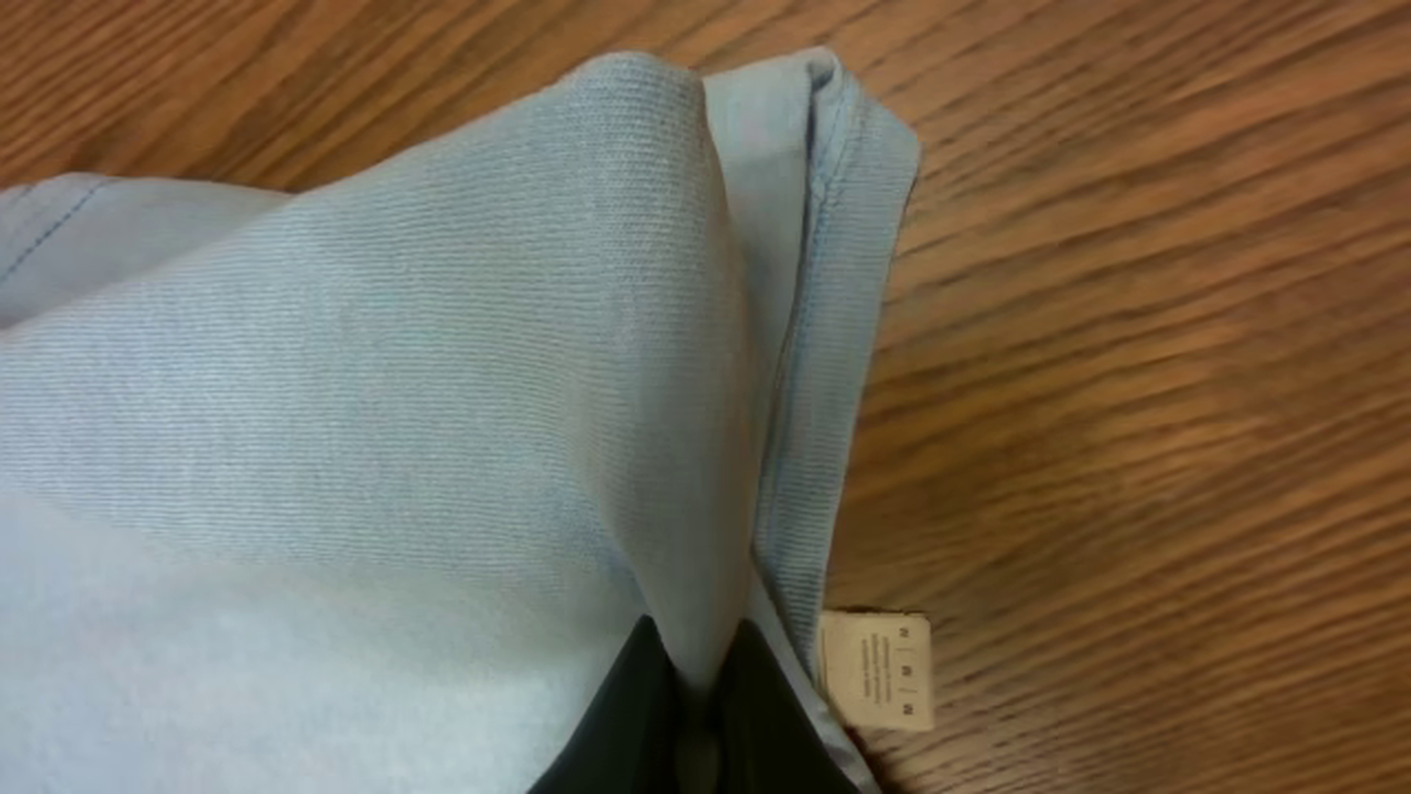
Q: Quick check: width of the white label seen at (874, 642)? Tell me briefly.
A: The width across the white label seen at (874, 642) works out to 2.4 cm.
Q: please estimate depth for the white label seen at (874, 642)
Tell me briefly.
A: The estimated depth of the white label seen at (874, 642) from the camera is 16.0 cm.
